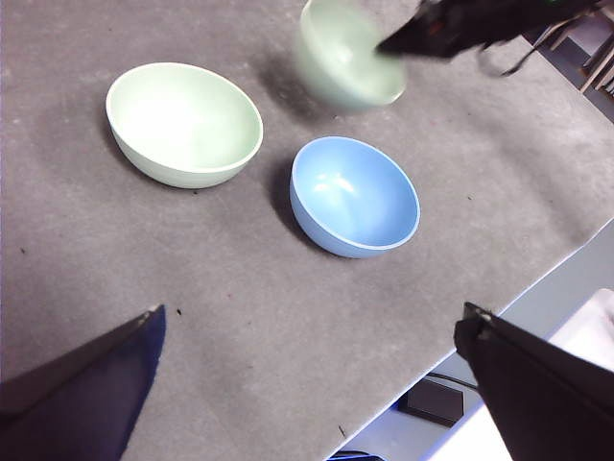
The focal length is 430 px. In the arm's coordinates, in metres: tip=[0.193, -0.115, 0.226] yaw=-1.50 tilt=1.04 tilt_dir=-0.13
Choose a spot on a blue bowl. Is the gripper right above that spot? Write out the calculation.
Blue bowl: at (356, 195)
Going straight down, the gripper lands at: (208, 456)
Error right in the image ≈ 0.123 m
Error up in the image ≈ 0.267 m
Image right, in the arm's axes = (cos(yaw), sin(yaw)) = (cos(-1.50), sin(-1.50)) = (0.071, -0.997)
Image up, in the arm's axes = (-sin(yaw), cos(yaw)) = (0.997, 0.071)
Move = error right × image right + error up × image up = 0.123 × (0.071, -0.997) + 0.267 × (0.997, 0.071) = (0.275, -0.104) m
New position = tip + move = (0.193, -0.115) + (0.275, -0.104) = (0.468, -0.219) m
Distance to move = √(0.275² + (-0.104)²) = 0.294 m
Lined up (within 0.02 m)? 0.294 ≥ 0.02, so no
